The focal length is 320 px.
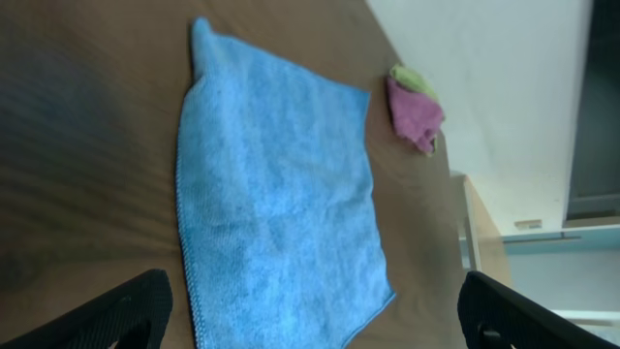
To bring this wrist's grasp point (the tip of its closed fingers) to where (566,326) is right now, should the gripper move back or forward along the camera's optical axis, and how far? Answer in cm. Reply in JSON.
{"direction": "back", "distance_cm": 3.3}

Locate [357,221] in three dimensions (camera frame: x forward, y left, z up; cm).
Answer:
(39.4, -5.7, -5.8)

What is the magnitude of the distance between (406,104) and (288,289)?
1.450 feet

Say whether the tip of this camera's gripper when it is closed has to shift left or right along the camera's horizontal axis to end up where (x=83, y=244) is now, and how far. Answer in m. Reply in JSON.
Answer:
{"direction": "left", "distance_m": 0.107}

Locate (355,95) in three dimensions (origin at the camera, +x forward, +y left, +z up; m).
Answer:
(0.450, -0.061, 0.114)

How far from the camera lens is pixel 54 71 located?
0.149m

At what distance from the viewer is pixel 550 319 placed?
65mm

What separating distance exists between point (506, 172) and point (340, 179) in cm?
133.1

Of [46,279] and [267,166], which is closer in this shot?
[46,279]

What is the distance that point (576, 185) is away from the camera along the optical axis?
1.503 m

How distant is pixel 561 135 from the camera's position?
110.5 cm

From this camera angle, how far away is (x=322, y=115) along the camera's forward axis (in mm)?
362

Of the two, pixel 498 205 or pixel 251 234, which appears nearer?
pixel 251 234

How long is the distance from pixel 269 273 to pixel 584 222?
2.625 metres

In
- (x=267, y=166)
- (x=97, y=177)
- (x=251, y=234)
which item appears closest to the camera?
(x=97, y=177)

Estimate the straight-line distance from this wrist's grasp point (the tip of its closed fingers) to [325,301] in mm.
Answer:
230

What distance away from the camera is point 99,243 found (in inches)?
6.02

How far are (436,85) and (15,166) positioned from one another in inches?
36.74

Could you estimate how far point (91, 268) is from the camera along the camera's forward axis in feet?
0.487

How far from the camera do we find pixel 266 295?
9.46 inches

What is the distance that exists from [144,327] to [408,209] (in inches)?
21.81

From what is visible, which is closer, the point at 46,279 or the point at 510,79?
the point at 46,279

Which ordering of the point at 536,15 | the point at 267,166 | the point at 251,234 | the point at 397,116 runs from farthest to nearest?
the point at 536,15 → the point at 397,116 → the point at 267,166 → the point at 251,234

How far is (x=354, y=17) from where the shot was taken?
1.712 feet

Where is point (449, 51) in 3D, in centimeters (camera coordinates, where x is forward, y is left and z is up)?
(77.1, -33.9, 30.5)

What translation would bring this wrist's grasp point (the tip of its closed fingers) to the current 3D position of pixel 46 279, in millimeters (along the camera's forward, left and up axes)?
(39, 113, -11)

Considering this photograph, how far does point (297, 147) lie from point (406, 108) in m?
0.351
